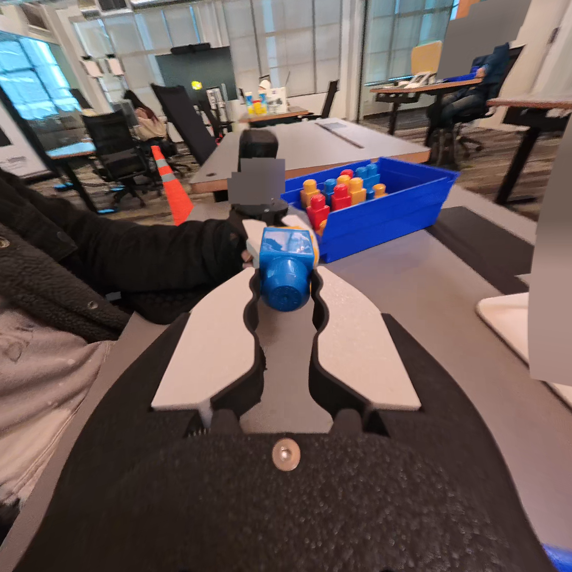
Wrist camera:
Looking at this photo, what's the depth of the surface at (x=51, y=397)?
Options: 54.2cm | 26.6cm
26.6cm
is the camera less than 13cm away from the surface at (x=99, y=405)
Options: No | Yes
Yes
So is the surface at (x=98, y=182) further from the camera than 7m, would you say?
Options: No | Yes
No
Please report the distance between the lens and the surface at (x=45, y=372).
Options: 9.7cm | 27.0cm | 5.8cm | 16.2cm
27.0cm
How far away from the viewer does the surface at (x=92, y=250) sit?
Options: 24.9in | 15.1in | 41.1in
15.1in
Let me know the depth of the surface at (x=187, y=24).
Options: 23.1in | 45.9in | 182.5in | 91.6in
182.5in
